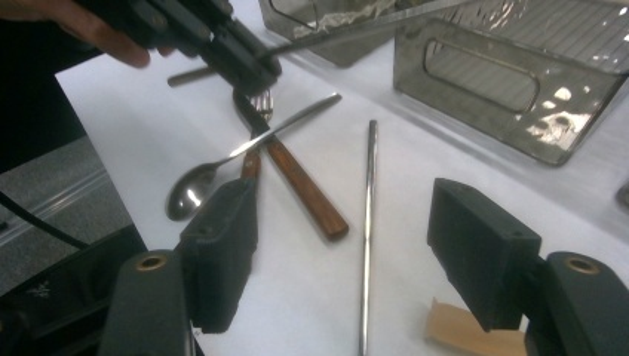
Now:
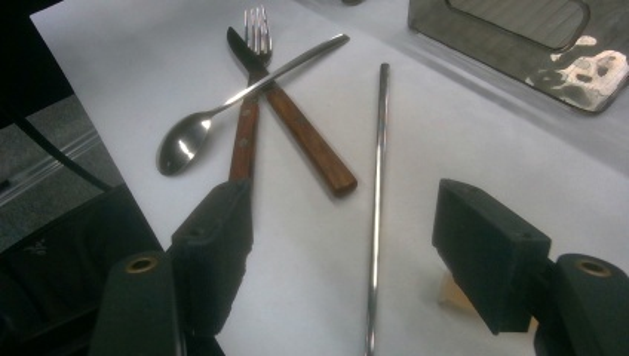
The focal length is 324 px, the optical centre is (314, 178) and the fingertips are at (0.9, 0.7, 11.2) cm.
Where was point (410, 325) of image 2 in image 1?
out of view
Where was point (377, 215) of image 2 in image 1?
[367, 258]
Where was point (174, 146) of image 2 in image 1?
[182, 193]
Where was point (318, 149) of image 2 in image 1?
[313, 197]
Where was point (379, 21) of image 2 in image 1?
[367, 82]
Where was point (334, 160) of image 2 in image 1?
[328, 208]
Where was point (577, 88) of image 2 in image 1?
[540, 143]
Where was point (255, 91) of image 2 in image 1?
[258, 144]
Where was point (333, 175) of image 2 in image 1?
[327, 221]
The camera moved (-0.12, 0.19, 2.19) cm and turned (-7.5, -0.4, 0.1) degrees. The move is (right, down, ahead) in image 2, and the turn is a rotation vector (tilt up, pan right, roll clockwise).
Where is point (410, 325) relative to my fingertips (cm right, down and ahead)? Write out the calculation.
Match in image 1: out of view, so can't triangulate
Depth by eye ≈ 15.3 cm
Right of the camera = (x − centre x) × depth / focal length = (410 − 314) × 15.3 / 324 = 4.5 cm
Down from the camera = (y − centre y) × depth / focal length = (325 − 178) × 15.3 / 324 = 6.9 cm
From the fingertips = (right, down, depth) − fingertips = (4.5, 6.9, 15.3) − (0.9, 0.7, 11.2) = (3.6, 6.2, 4.1) cm
Between the fingers? no
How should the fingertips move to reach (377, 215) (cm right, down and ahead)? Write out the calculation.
Match in image 1: (367, 258)
Lens distortion: small
Without the rotation = (367, 258) rotated by (7.5, 0.4, -0.1) degrees = (368, 214)
Parallax in x = 368 − 377 = -9 px, too small to triangulate
Depth by eye ≈ 18.3 cm
Right of the camera = (x − centre x) × depth / focal length = (377 − 314) × 18.3 / 324 = 3.6 cm
Down from the camera = (y − centre y) × depth / focal length = (215 − 178) × 18.3 / 324 = 2.1 cm
From the fingertips = (right, down, depth) − fingertips = (3.6, 2.1, 18.3) − (0.9, 0.7, 11.2) = (2.7, 1.4, 7.1) cm
Between the fingers? no
